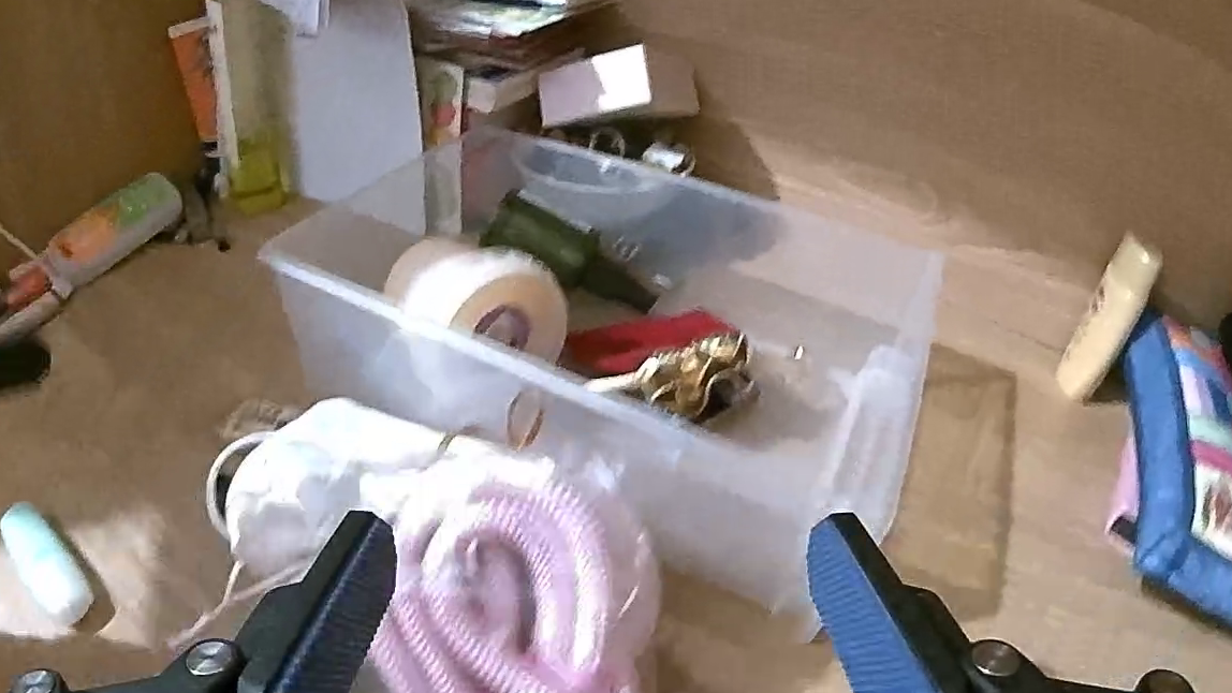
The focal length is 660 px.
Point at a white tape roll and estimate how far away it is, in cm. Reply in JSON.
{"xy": [481, 298], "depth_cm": 25.1}
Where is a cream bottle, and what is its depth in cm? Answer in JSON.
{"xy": [1109, 320], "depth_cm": 28.4}
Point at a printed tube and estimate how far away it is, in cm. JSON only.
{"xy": [116, 229], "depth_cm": 35.6}
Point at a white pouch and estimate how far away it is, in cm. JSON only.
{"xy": [331, 470], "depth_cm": 19.9}
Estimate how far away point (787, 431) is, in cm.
29.0
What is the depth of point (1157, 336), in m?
0.266
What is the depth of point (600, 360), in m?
0.305
